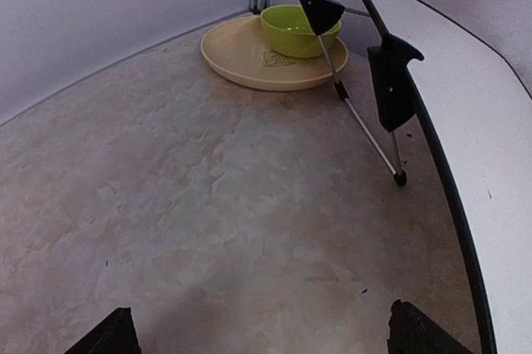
<question>Which direction and how far sideways to align the fingertips with the green bowl at [290, 36] in metres? Count left as positive.</question>
<answer>-0.040</answer>
<question>Which direction and how far sideways to align the fingertips with the tan plate at [235, 50] in metres? Positive means left.</question>
<answer>0.032</answer>
<question>how much further forward from the gripper tips to the tan plate at [235, 50]
Report lengths in metres.</question>
<answer>0.413</answer>
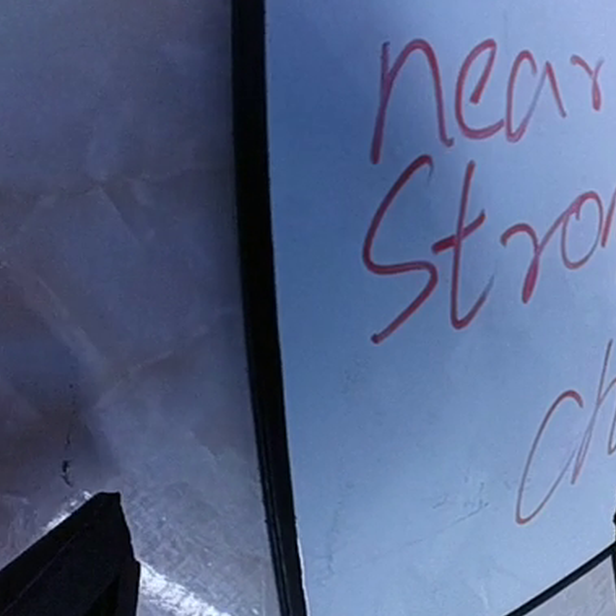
<question>Which direction and how far sideways to align the fingertips with the whiteboard at [546, 129] in metres? Count left as positive.</question>
<answer>-0.051</answer>
<question>how much further forward from the gripper tips to the whiteboard at [546, 129]
Report lengths in metres.</question>
<answer>0.092</answer>
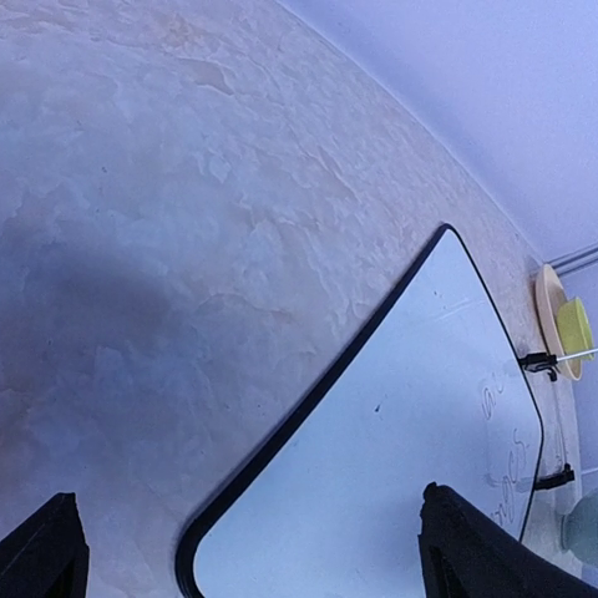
<question>Which direction and how far sideways to align the fingertips with the whiteboard at [424, 401] in metres? Use signs: + is left.</question>
<answer>-0.127</answer>
<question>how much further forward from the gripper tips to the whiteboard at [424, 401]
Report lengths in metres.</question>
<answer>0.168</answer>
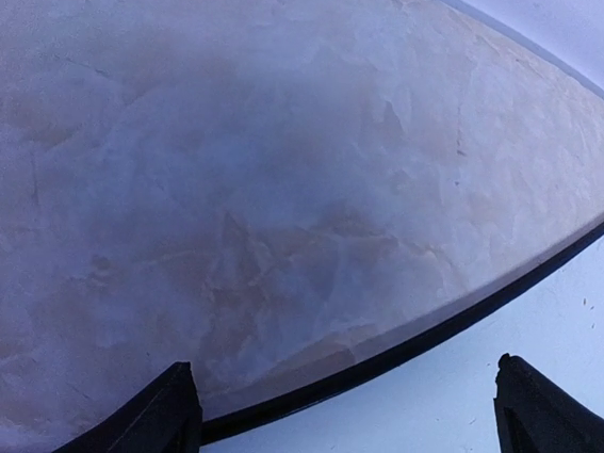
<question>Which direction and how far sideways to align the fingertips with the whiteboard at [588, 325] in metres? Count left as positive.</question>
<answer>-0.139</answer>
<question>how much further forward from the gripper tips to the whiteboard at [588, 325]
Report lengths in metres.</question>
<answer>0.061</answer>
